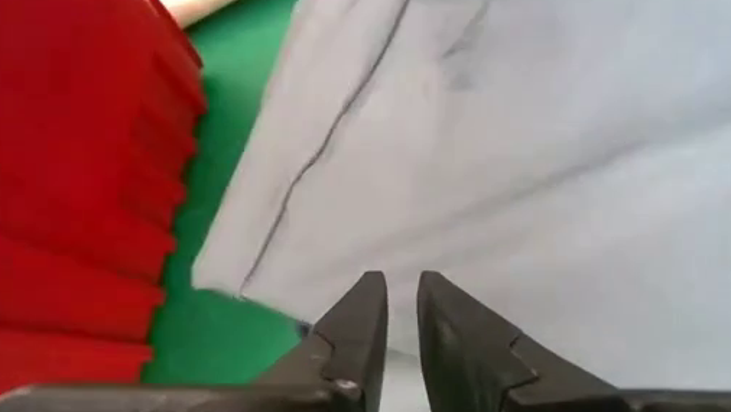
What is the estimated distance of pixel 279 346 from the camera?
0.800 ft

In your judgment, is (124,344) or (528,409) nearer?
(528,409)

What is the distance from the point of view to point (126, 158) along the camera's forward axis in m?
0.23

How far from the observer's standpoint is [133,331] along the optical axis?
23.7cm

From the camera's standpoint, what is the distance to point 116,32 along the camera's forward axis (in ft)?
0.72

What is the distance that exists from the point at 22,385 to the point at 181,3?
262 millimetres

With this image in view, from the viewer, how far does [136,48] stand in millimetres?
236

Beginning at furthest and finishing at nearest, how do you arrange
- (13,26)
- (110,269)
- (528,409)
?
1. (110,269)
2. (13,26)
3. (528,409)

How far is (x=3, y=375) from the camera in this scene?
0.16m

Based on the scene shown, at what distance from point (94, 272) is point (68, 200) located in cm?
3.6

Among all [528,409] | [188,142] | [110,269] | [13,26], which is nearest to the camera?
[528,409]

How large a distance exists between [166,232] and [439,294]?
21.6cm

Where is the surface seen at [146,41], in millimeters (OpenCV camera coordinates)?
(-115, -87, 244)

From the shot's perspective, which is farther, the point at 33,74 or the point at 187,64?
the point at 187,64

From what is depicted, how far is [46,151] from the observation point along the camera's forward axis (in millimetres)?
180

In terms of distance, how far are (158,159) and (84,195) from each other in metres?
0.06

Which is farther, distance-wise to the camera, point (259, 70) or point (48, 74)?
point (259, 70)

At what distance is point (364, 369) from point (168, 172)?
236 mm

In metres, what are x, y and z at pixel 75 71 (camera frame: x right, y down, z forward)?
(-0.123, -0.057, 0.195)

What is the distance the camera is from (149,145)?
24.7 centimetres

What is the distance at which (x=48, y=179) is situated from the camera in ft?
0.59

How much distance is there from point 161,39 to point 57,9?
74 mm

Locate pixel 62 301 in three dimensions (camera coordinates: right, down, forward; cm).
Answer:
(-12.6, 4.0, 18.9)
